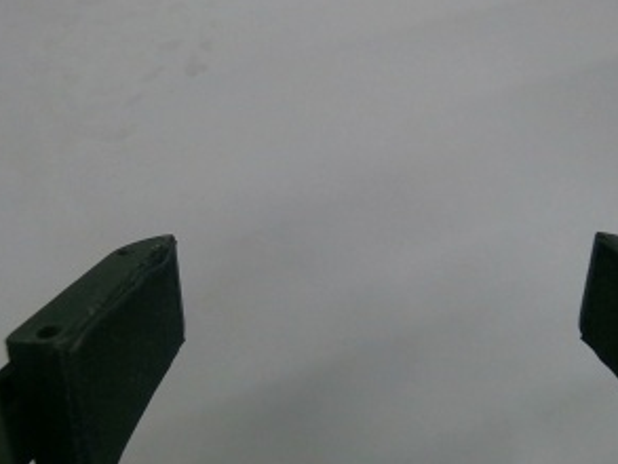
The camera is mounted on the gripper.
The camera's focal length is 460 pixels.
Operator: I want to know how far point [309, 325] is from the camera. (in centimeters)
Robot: I'd estimate 14.6 centimeters.
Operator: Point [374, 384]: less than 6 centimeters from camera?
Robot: No
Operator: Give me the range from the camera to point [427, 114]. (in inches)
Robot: It's about 8.0 inches away.
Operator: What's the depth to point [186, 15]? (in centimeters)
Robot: About 27.2 centimeters.
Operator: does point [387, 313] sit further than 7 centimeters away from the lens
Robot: Yes
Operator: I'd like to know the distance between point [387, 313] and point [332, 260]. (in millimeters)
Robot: Estimated: 27 millimeters.
